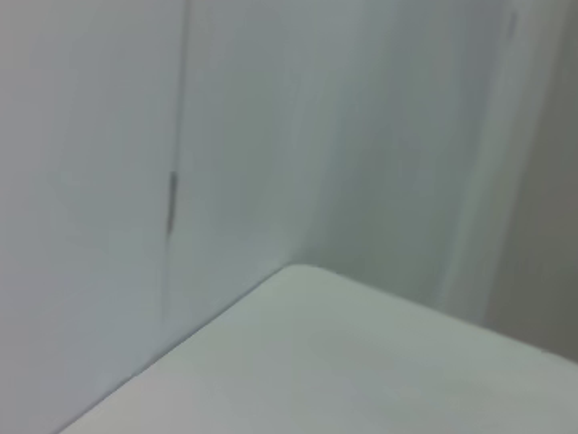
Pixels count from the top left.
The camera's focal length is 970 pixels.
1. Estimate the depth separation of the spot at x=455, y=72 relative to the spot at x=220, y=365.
Something like 33.7 centimeters.
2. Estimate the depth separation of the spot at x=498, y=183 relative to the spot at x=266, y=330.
Something like 63.5 centimeters.
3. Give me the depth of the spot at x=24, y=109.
I'd estimate 46.4 centimeters.
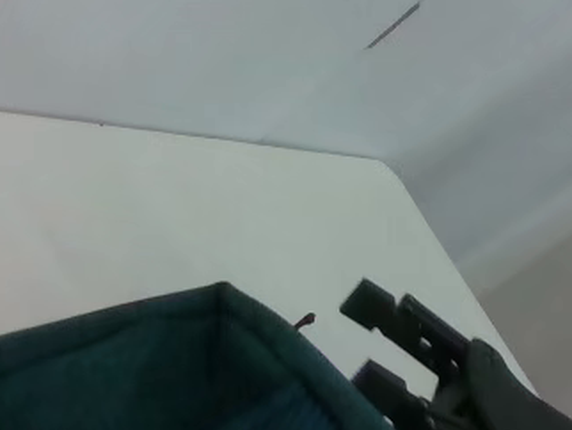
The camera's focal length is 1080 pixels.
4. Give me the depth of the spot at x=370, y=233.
I'd estimate 81.2 centimeters.
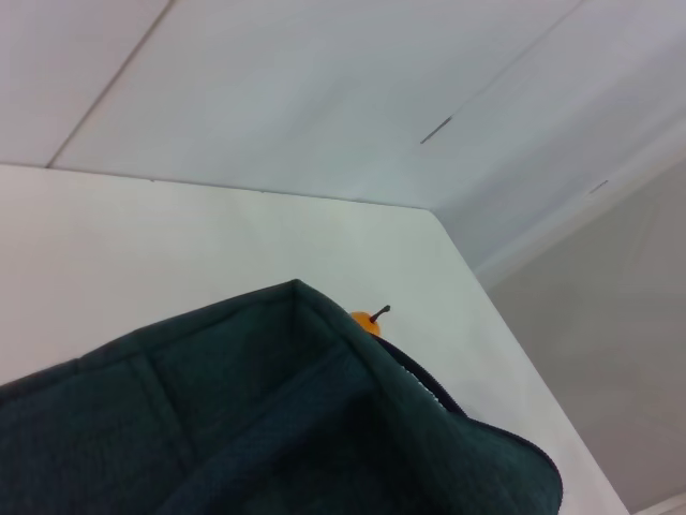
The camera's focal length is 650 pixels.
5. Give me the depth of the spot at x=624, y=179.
I'd estimate 127.3 centimeters.
